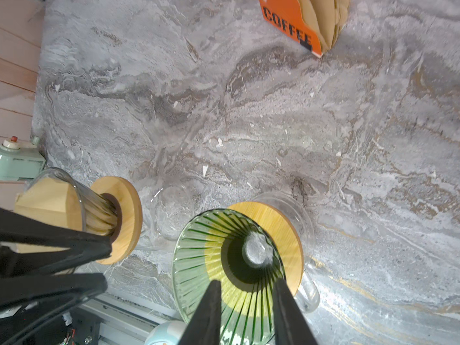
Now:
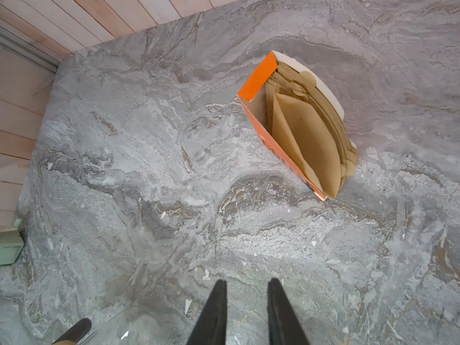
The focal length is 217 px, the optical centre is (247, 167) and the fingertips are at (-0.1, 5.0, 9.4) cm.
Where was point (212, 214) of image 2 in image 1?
[220, 92]
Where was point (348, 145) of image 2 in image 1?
out of view
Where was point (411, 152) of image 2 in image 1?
out of view
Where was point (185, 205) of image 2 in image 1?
[195, 91]
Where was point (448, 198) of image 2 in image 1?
[426, 31]
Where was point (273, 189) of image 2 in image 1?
[275, 58]
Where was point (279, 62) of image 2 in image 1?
out of view
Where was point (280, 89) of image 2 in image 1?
out of view
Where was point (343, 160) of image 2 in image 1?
[337, 4]
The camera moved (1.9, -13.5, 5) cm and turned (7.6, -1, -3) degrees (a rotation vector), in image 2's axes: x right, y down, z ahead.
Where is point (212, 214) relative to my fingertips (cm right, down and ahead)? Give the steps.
Match in image 1: (220, 92)
Lens distortion: small, but non-square pixels can throw off triangulation
Estimated depth ≈ 32.3 cm
Right of the camera ≈ -5.2 cm
Down from the camera ≈ 6.6 cm
From the fingertips = (right, down, depth) - fingertips = (-5.2, 6.6, 32.3) - (-0.1, 5.0, 9.4) = (-5.1, 1.6, 22.9) cm
Between the fingers? no
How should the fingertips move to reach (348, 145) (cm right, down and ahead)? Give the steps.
Match in image 1: out of view, so can't triangulate
Estimated depth ≈ 22.7 cm
Right of the camera ≈ 10.7 cm
Down from the camera ≈ -2.2 cm
From the fingertips = (right, down, depth) - fingertips = (10.7, -2.2, 22.7) - (-0.1, 5.0, 9.4) = (10.8, -7.2, 13.3) cm
Between the fingers? no
